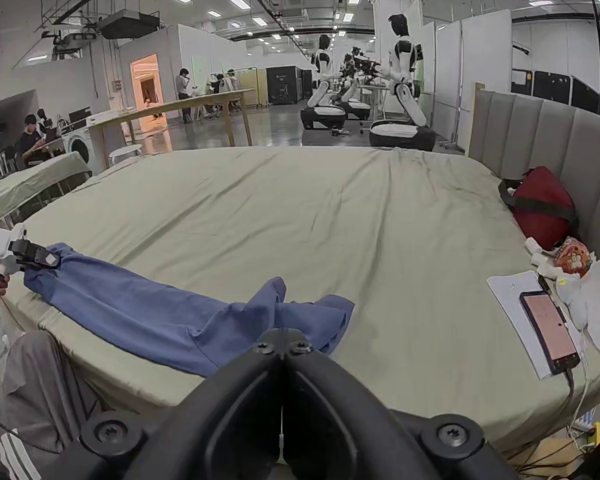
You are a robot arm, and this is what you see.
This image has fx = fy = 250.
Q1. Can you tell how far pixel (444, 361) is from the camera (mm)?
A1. ~266 mm

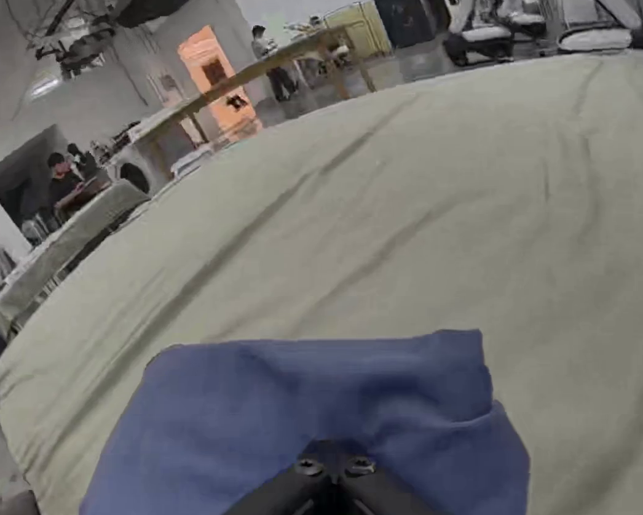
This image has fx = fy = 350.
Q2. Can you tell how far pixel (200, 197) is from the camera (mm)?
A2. ~760 mm

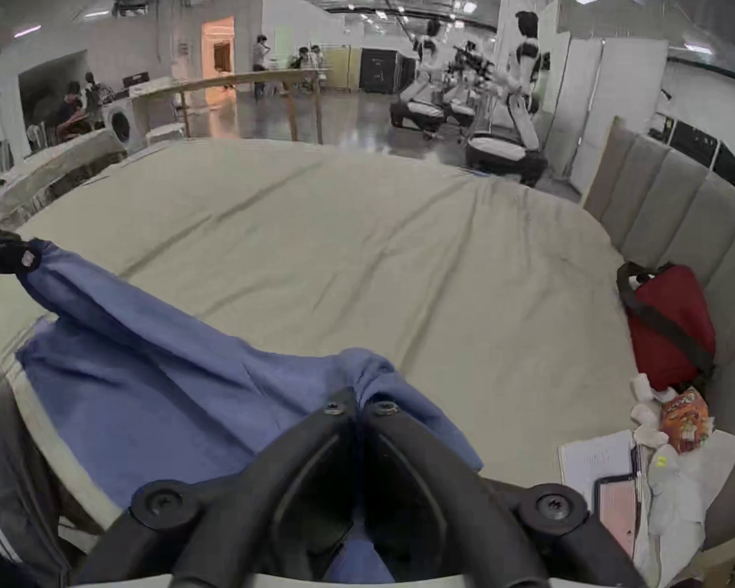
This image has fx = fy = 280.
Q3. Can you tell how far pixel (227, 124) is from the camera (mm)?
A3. ~3518 mm

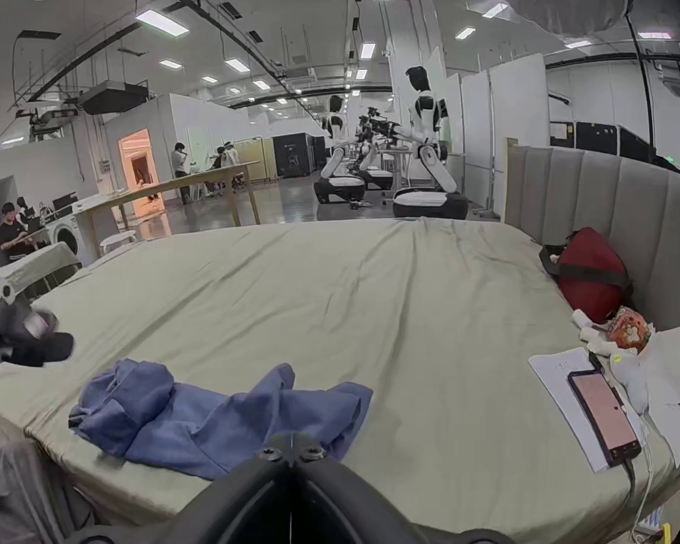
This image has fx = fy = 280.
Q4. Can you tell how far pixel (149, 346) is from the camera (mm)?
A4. ~427 mm

